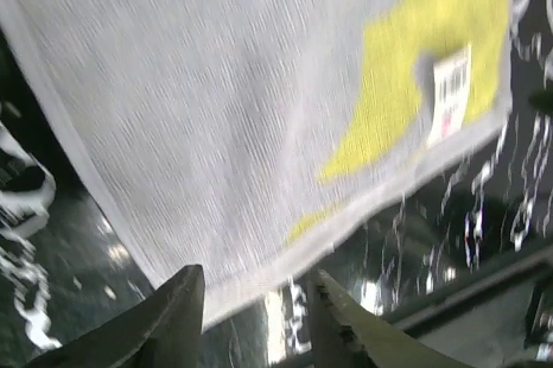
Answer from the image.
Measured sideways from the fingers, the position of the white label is 10.2 centimetres to the right.
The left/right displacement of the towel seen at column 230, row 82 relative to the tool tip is 1.1 centimetres to the left.
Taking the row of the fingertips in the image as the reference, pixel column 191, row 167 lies above it.
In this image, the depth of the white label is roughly 24.2 centimetres.
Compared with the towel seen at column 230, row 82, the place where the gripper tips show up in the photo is lower.
